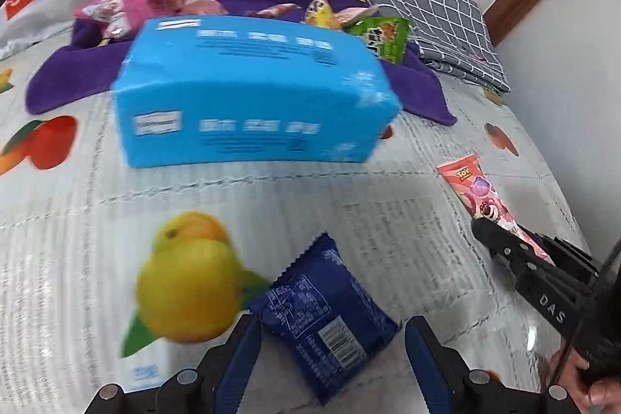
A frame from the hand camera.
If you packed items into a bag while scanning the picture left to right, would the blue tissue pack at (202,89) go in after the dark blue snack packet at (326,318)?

No.

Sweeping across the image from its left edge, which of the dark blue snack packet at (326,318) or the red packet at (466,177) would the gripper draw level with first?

The dark blue snack packet.

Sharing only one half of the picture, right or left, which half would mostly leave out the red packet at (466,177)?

Left.

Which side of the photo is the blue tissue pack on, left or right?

Left.

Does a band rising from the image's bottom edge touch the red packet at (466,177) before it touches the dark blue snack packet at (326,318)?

No.

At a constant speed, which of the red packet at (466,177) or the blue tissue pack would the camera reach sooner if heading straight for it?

The blue tissue pack.

